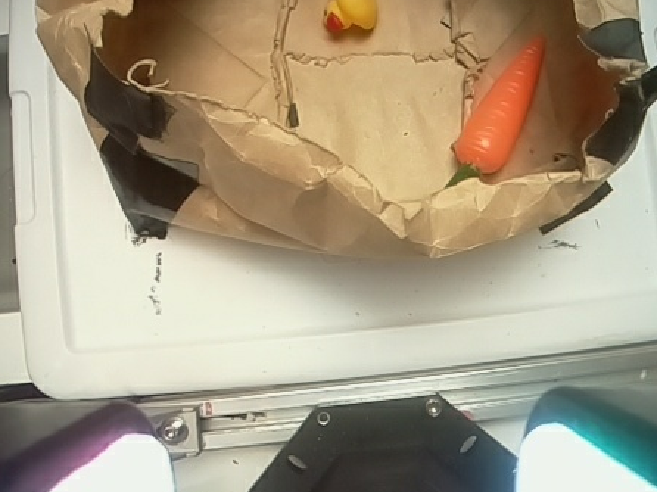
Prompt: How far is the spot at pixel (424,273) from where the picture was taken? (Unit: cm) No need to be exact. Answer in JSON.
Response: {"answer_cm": 28}

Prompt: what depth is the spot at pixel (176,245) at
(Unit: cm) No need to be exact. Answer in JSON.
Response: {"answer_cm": 29}

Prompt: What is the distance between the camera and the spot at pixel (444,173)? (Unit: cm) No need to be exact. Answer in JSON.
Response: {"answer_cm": 29}

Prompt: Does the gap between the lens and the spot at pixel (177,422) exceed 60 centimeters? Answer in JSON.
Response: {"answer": false}

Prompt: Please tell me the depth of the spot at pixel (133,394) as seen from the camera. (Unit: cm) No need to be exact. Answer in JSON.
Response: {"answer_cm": 29}

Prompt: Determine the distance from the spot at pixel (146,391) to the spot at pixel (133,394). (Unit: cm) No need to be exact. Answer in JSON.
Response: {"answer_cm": 1}

